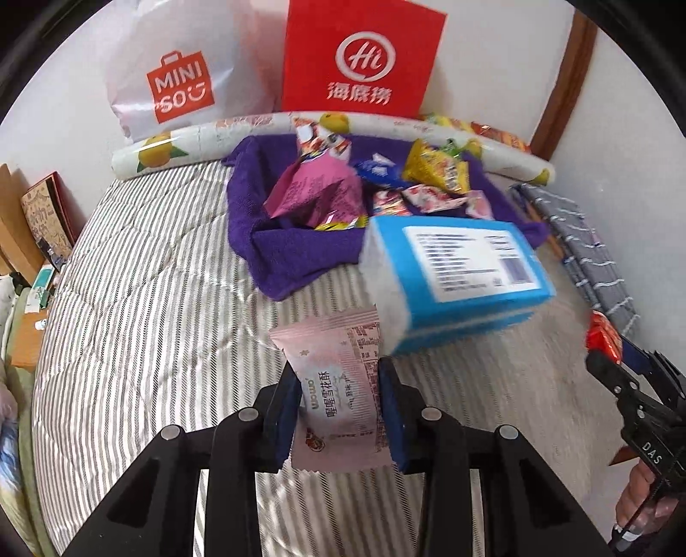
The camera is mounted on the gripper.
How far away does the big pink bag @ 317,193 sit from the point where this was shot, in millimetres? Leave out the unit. 199
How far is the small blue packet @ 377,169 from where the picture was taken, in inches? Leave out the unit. 9.9
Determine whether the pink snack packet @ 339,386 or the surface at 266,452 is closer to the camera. surface at 266,452
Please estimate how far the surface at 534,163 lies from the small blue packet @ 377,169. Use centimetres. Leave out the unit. 43.9
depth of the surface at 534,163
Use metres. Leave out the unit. 0.396
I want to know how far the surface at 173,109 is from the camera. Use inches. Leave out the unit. 9.3
